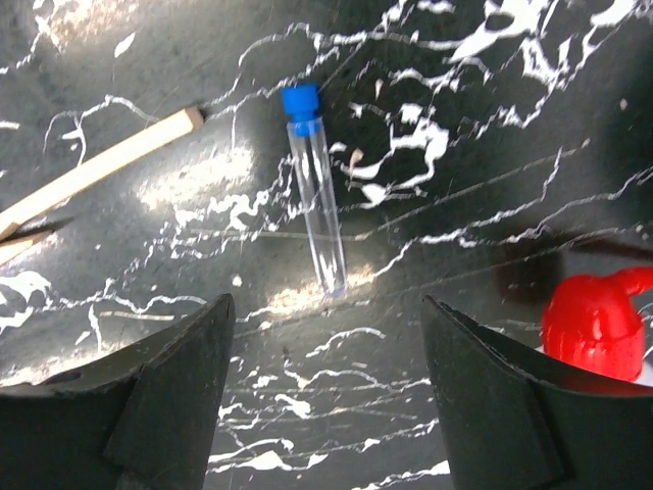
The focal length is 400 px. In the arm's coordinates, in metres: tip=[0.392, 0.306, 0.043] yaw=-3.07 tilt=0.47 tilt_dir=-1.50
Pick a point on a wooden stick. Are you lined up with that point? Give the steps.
Wooden stick: pixel (187, 119)
Spot straight below the gripper: (326, 264)
Error right in the image ≈ -0.049 m
Error up in the image ≈ 0.064 m
Image right, in the arm's axes = (cos(yaw), sin(yaw)) = (cos(-3.07), sin(-3.07)) = (-0.997, -0.072)
Image up, in the arm's axes = (-sin(yaw), cos(yaw)) = (0.072, -0.997)
Move = error right × image right + error up × image up = -0.049 × (-0.997, -0.072) + 0.064 × (0.072, -0.997) = (0.053, -0.060) m
New position = tip + move = (0.392, 0.306) + (0.053, -0.060) = (0.445, 0.246) m
Length of the move = √(0.053² + (-0.060)²) = 0.080 m
Lined up (within 0.02 m)? 0.080 ≥ 0.02, so no
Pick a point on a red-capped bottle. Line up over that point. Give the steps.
Red-capped bottle: pixel (593, 327)
Spot straight below the gripper: (326, 264)
Error right in the image ≈ 0.097 m
Error up in the image ≈ -0.006 m
Image right, in the arm's axes = (cos(yaw), sin(yaw)) = (cos(-3.07), sin(-3.07)) = (-0.997, -0.072)
Image up, in the arm's axes = (-sin(yaw), cos(yaw)) = (0.072, -0.997)
Move = error right × image right + error up × image up = 0.097 × (-0.997, -0.072) + (-0.006) × (0.072, -0.997) = (-0.097, -0.001) m
New position = tip + move = (0.392, 0.306) + (-0.097, -0.001) = (0.295, 0.305) m
Length of the move = √((-0.097)² + (-0.001)²) = 0.097 m
Lined up before moving (within 0.02 m)? 0.097 ≥ 0.02, so no
